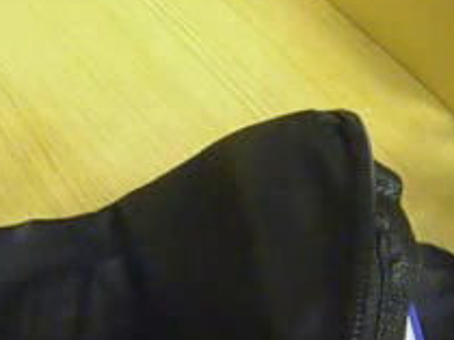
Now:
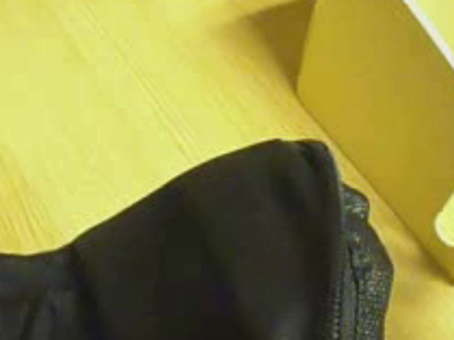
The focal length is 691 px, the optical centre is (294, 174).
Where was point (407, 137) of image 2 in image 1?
[427, 7]
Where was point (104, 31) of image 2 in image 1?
out of view
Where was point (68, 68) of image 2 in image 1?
out of view
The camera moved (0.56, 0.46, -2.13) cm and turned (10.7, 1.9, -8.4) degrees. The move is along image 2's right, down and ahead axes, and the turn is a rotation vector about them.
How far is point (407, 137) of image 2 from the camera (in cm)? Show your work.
Same point in image 1: (427, 7)
Lens distortion: too large to triangulate
Depth by eye ≈ 45.7 cm
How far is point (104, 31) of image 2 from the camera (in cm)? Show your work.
Same point in image 1: out of view, so can't triangulate
Depth by eye ≈ 56.3 cm
